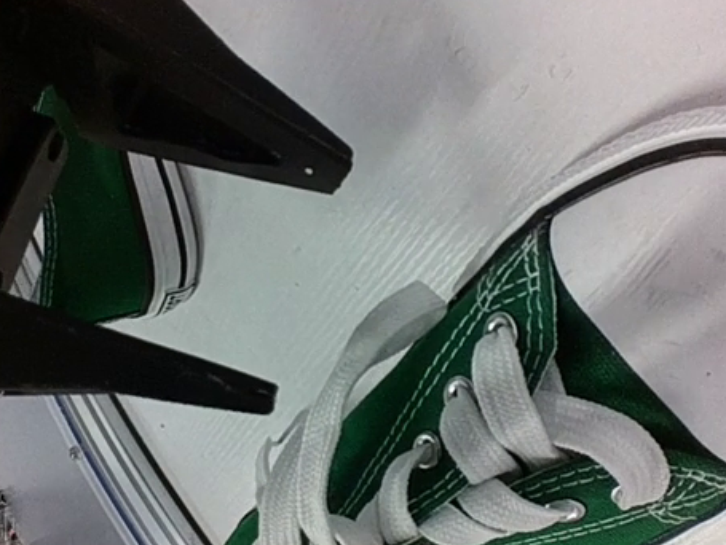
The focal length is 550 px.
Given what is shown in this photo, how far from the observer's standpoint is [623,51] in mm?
123

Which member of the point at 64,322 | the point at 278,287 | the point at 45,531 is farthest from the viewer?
the point at 45,531

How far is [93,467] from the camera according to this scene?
1.119 feet

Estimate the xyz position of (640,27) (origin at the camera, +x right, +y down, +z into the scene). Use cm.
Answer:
(7.0, -6.3, 11.9)

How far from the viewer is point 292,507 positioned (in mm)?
118

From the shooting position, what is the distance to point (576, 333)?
0.10 m

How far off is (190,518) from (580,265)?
11.25 inches

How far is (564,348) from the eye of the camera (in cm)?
10.4

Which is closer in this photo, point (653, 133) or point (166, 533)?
point (653, 133)

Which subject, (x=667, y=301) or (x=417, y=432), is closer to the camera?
(x=667, y=301)

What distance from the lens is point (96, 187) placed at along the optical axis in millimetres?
213

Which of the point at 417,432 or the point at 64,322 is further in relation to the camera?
the point at 417,432

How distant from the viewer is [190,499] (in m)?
0.29

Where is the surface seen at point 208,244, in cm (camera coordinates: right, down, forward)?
(-6.8, -1.2, 23.6)

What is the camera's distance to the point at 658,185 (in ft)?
0.30

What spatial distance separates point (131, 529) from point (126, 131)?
0.31 m

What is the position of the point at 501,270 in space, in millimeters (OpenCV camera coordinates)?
(30, -1, 116)

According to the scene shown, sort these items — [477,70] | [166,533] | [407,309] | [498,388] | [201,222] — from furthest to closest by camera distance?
[166,533]
[201,222]
[477,70]
[407,309]
[498,388]

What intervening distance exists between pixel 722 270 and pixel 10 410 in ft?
1.99

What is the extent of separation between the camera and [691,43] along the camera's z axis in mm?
112

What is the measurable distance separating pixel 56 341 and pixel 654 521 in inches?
5.01

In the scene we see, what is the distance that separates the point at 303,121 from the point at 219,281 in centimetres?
14.1

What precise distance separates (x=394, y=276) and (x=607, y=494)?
0.319 feet
